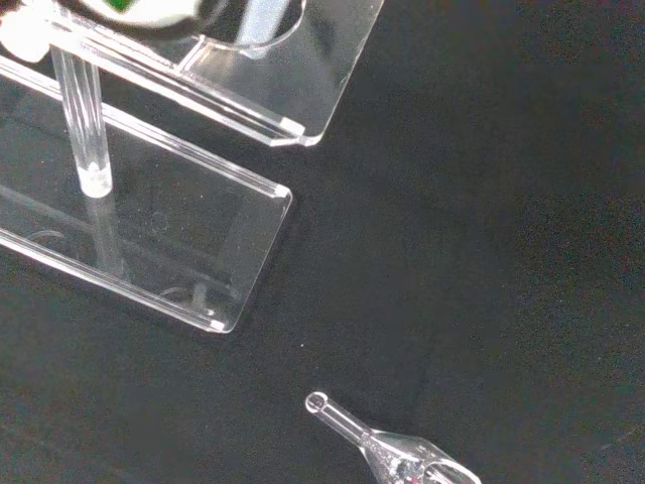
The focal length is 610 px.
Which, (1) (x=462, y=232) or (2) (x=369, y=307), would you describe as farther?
(1) (x=462, y=232)

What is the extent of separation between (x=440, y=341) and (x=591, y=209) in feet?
0.503

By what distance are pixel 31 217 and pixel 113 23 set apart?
0.626 feet

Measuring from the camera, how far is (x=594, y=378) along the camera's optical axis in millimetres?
374

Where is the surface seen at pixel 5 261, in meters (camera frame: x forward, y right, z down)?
(0.314, -0.161, 0.009)

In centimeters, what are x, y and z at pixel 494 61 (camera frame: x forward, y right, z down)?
(45.1, 12.3, -13.3)

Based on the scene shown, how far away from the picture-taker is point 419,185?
0.395 metres

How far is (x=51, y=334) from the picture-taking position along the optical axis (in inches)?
12.08

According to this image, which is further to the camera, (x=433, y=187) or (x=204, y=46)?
(x=433, y=187)

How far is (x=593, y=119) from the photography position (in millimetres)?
454

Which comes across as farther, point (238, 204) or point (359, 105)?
point (359, 105)

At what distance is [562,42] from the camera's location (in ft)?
1.561

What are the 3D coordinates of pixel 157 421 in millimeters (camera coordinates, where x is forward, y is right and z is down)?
(304, -82, 88)

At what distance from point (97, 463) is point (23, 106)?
19.7 centimetres

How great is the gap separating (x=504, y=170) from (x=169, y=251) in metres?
0.227

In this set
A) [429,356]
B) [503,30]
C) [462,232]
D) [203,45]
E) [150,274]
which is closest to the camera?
[203,45]

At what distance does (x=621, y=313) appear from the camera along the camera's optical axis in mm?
397

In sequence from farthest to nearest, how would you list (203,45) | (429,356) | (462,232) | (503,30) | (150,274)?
(503,30) → (462,232) → (429,356) → (150,274) → (203,45)

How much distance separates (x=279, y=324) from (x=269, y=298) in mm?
15

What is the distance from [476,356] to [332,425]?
0.316ft

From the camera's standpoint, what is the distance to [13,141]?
336mm

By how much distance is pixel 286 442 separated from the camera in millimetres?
315

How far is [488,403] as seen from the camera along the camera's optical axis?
1.150 feet
